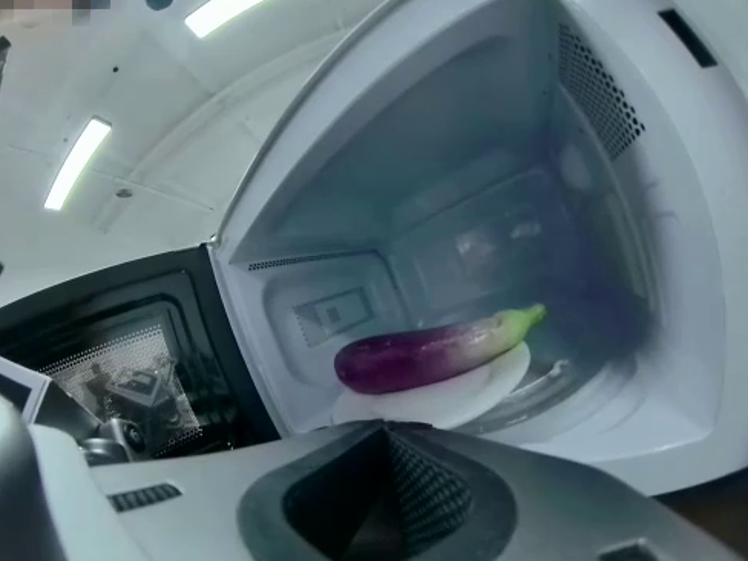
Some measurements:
1. How long is the eggplant, measured along its longest visible side?
Roughly 0.138 m.
2. Tell me how wide the eggplant is.
Roughly 0.033 m.
3. If I'm looking through this camera, how far away is the eggplant?
Roughly 0.147 m.
